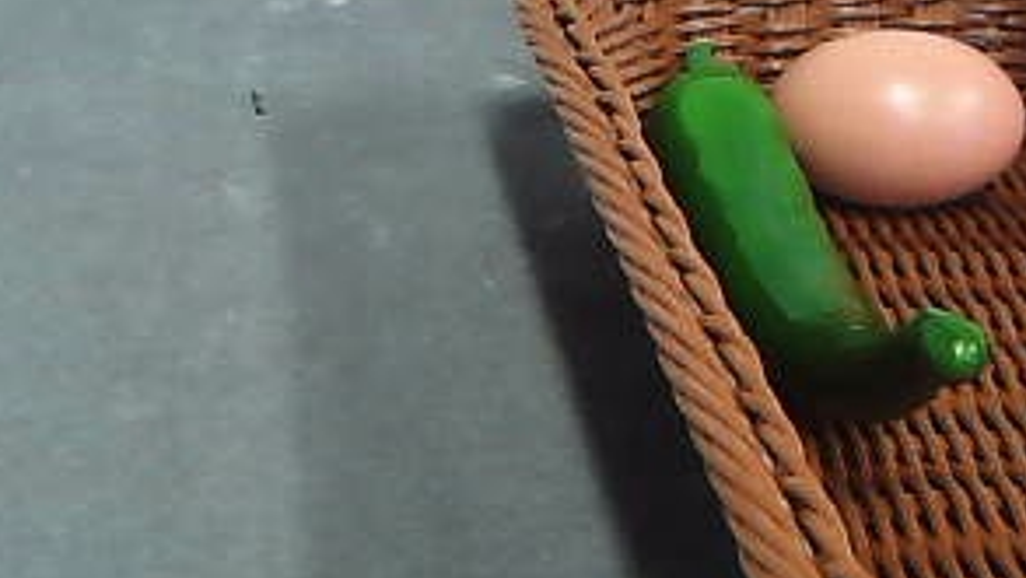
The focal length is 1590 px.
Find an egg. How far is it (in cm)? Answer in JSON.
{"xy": [908, 117], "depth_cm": 38.0}
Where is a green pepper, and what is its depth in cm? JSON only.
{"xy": [838, 359], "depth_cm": 30.1}
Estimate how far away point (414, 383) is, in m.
0.357
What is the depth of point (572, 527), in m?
0.318
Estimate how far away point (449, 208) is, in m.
0.425
